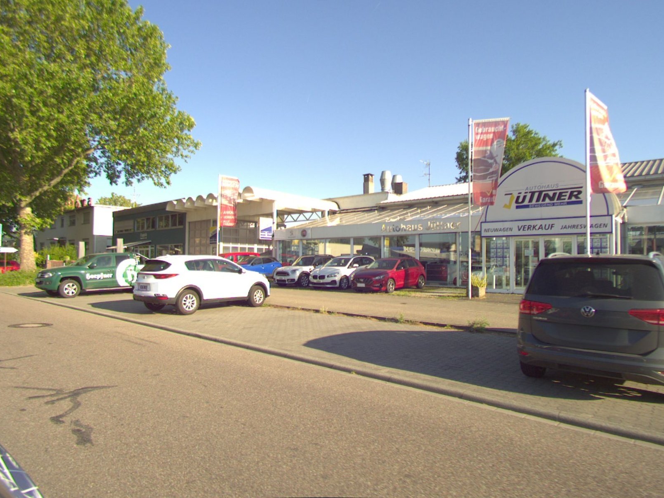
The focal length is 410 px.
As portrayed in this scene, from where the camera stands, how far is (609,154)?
1257cm

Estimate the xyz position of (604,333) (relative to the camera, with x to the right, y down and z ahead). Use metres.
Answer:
(2.95, 0.88, 4.55)

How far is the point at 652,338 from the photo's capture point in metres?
4.28

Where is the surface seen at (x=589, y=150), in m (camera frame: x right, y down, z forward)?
(7.73, -2.87, 12.59)

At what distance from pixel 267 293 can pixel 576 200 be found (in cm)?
1106

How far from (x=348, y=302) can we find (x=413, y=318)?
4.52m

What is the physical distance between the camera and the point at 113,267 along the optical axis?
1782 centimetres

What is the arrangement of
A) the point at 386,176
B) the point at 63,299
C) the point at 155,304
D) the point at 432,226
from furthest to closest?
the point at 386,176 > the point at 432,226 > the point at 63,299 > the point at 155,304

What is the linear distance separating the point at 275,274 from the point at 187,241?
17723mm

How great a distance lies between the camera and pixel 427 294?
707 inches

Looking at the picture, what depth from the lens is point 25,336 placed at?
8419mm

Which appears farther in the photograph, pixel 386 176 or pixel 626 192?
pixel 386 176

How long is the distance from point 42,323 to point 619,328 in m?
11.9

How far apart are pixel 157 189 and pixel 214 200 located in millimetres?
5928

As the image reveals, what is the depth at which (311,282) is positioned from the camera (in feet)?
63.3

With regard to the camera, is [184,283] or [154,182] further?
[154,182]

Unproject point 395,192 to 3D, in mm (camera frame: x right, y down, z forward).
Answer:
(5103, -4427, 33331)

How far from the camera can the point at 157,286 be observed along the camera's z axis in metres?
11.1

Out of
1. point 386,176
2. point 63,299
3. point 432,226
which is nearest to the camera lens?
point 63,299

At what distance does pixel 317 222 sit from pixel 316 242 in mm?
7512

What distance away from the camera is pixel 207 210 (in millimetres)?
32456

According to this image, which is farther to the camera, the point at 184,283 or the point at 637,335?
the point at 184,283

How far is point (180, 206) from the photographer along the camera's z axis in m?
33.6
